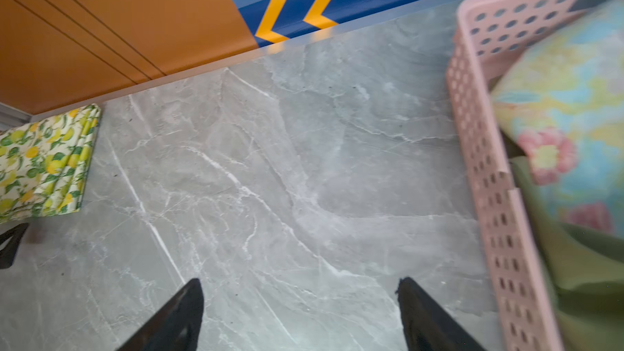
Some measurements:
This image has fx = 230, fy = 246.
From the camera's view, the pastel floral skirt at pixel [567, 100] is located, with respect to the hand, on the right.
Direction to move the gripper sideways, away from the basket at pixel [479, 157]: left.
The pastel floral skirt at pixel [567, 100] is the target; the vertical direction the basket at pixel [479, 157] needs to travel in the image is up.
